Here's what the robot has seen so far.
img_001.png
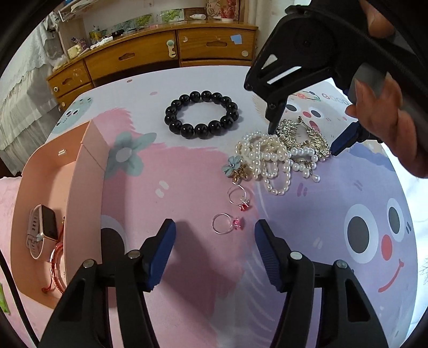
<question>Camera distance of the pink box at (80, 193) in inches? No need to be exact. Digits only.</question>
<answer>4</answer>
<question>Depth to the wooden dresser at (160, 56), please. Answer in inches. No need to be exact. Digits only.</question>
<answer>22</answer>
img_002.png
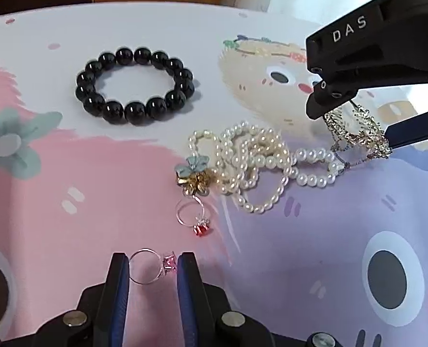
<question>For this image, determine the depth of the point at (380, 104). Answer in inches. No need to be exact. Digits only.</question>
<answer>12</answer>
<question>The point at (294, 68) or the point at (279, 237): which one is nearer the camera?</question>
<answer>point at (279, 237)</answer>
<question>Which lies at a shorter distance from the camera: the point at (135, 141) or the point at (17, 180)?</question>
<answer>point at (17, 180)</answer>
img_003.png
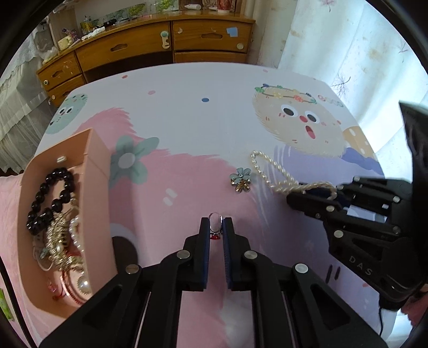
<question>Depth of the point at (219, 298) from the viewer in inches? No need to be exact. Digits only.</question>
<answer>5</answer>
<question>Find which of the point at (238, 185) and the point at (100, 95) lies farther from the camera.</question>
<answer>point at (100, 95)</answer>
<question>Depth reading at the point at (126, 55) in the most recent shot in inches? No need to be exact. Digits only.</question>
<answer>20</answer>
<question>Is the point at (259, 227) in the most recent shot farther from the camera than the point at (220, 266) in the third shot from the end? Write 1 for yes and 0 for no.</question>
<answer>1</answer>
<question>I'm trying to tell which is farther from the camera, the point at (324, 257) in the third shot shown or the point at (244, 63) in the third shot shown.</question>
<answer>point at (244, 63) in the third shot shown</answer>
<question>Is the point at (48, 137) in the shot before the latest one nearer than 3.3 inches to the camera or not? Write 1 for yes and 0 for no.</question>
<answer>0</answer>
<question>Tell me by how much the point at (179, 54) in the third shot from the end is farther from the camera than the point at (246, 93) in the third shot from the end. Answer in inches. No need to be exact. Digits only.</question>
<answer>13</answer>
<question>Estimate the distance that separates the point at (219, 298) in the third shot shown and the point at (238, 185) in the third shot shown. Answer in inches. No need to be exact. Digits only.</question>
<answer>4</answer>
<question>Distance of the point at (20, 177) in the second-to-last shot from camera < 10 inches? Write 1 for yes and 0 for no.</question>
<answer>1</answer>
